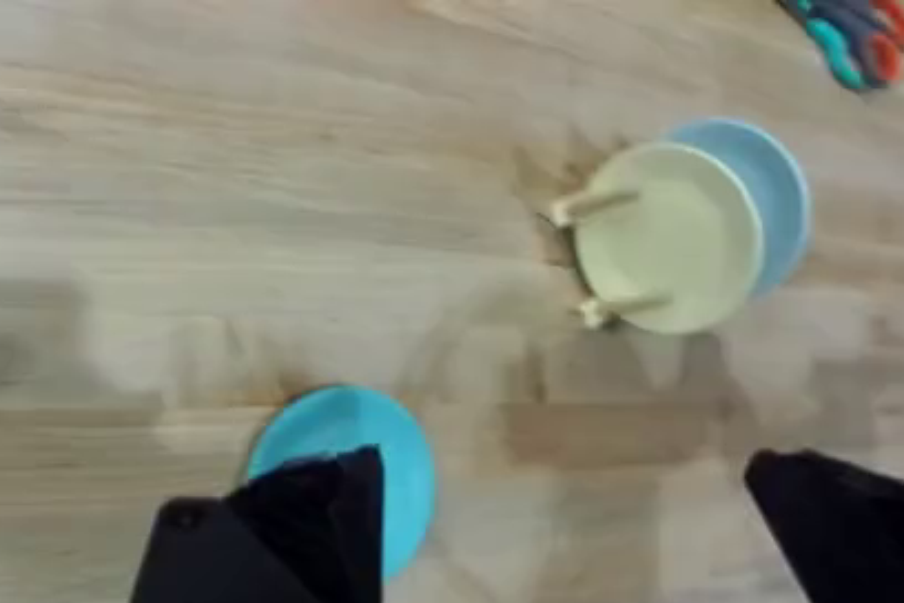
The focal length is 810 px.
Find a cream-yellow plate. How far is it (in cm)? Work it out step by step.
Position in the image: (672, 242)
Endpoints: (666, 145), (666, 331)
Span in pixels = 331 - 145 = 186 px
Real span: about 10.9 cm
Distance from the camera = focal length * real span / span in pixels = 810 * 10.9 / 186 = 47.5 cm
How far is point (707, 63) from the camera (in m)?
0.592
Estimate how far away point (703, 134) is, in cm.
47.8
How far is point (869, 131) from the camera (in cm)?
69.6
